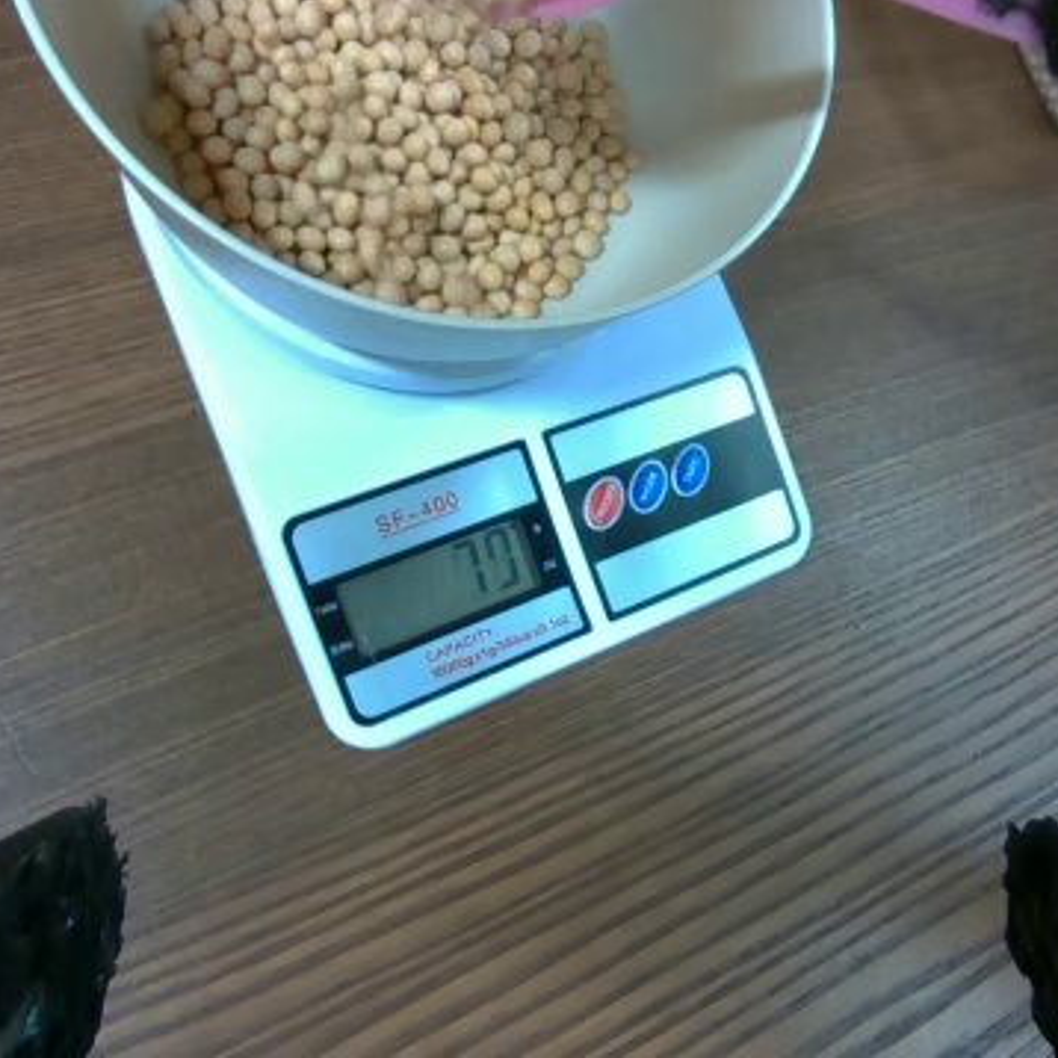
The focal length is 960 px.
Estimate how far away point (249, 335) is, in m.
0.24
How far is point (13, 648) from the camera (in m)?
0.23
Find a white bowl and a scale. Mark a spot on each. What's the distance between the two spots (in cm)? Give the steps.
White bowl: at (719, 54), depth ~ 24.4 cm
Scale: at (509, 509), depth ~ 25.8 cm
Difference across the image ~ 12.8 cm
Depth difference = 25.8 - 24.4 = 1.4 cm
Straight-line distance = sqrt(difference across the image**2 + depth difference**2) = sqrt(12.8**2 + 1.4**2) = 12.9 cm
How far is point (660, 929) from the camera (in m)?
0.27
